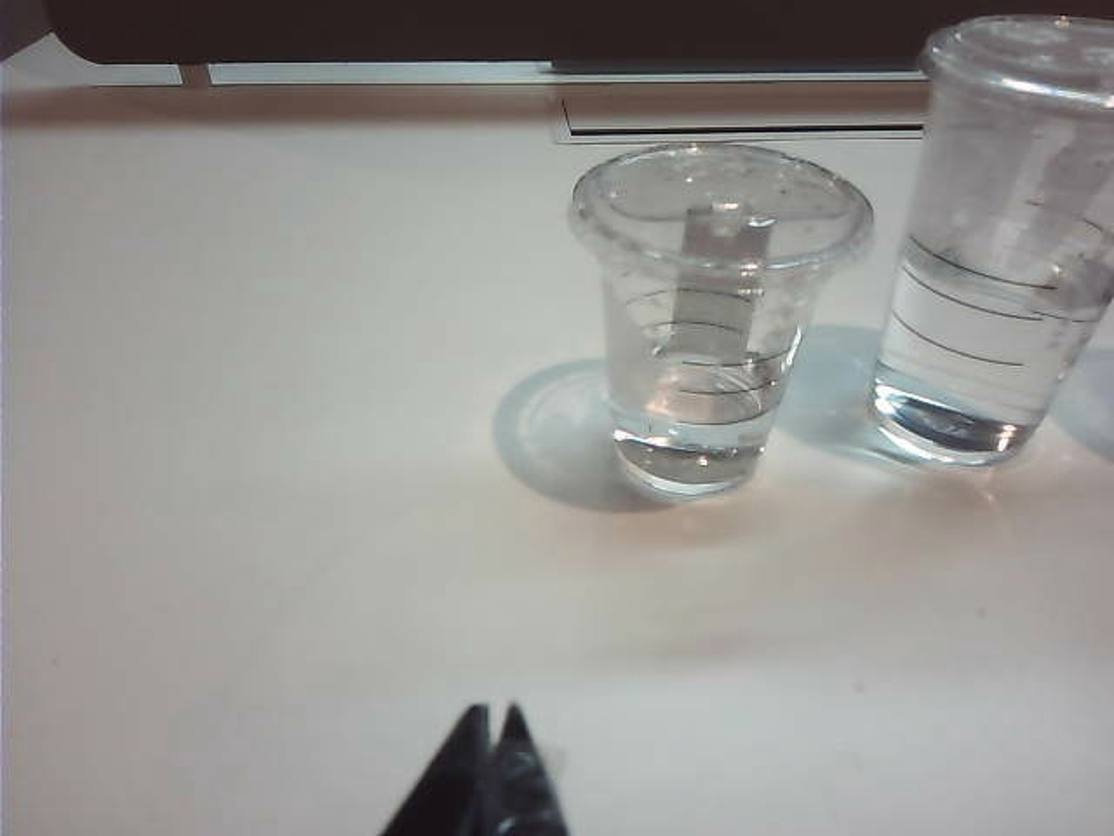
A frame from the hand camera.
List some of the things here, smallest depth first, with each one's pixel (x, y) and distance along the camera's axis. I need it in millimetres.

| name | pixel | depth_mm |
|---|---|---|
| clear plastic cup | [714, 260] | 234 |
| clear plastic cup | [1005, 276] | 264 |

